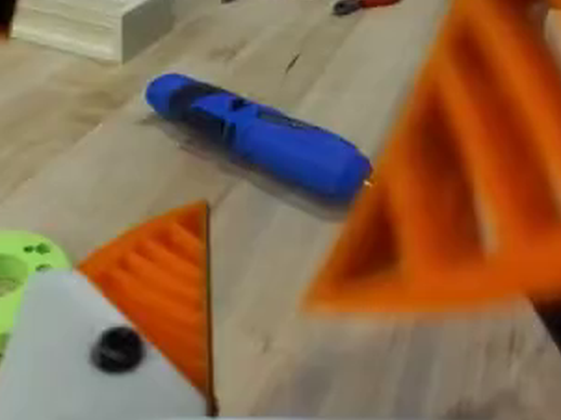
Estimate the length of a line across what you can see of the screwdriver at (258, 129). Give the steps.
Actual size ~ 4.3 cm
Edge pixels: (246, 160), (268, 107)
Size in pixels = sqrt((268 - 246)**2 + (160 - 107)**2) = 57 px
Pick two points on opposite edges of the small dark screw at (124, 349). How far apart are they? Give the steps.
Actual size ~ 1.0 cm
Edge pixels: (91, 349), (143, 349)
Size in pixels = 143 - 91 = 52 px
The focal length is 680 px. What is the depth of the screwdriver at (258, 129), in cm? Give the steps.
Depth = focal length * actual size / size in pixels = 680 * 4.3 / 57 = 51.3 cm
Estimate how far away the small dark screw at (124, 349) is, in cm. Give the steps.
Depth = focal length * actual size / size in pixels = 680 * 1.0 / 52 = 13.1 cm
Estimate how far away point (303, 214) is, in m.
0.47
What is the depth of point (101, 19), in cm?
66.3
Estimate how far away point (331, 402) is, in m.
0.34
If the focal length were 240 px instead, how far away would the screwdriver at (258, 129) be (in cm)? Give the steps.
Depth = focal length * actual size / size in pixels = 240 * 4.3 / 57 = 18.1 cm
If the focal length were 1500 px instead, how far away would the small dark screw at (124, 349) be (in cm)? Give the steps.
Depth = focal length * actual size / size in pixels = 1500 * 1.0 / 52 = 28.8 cm
